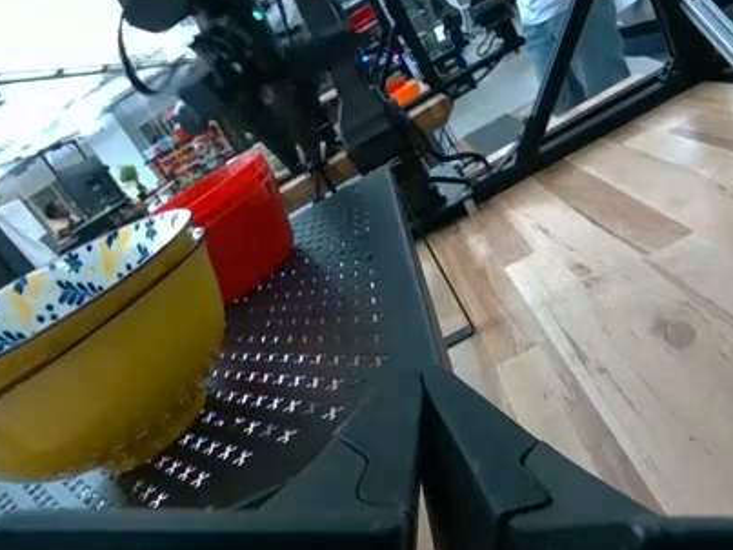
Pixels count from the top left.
How much extra distance from the camera does the surface at (502,356) have compared with the surface at (612,387)? (Unit: centimeters)

about 8.7 centimeters

How much extra distance from the camera does the surface at (82,86) have compared with the surface at (624,130)? (Unit: centimeters)

about 415.0 centimeters

How much extra distance from the camera does the surface at (617,124) have compared with the surface at (337,445)? (Unit: centimeters)

about 66.2 centimeters

how far away is the surface at (517,217) from the camera in this shot
(Unit: centimeters)

about 64.5 centimeters

How far is the surface at (337,445) located from the surface at (617,124)? (Unit: centimeters)

about 76.3 centimeters

What's the spatial distance between the surface at (624,130) and the surface at (82,86)? (Unit: centimeters)

about 509.6 centimeters

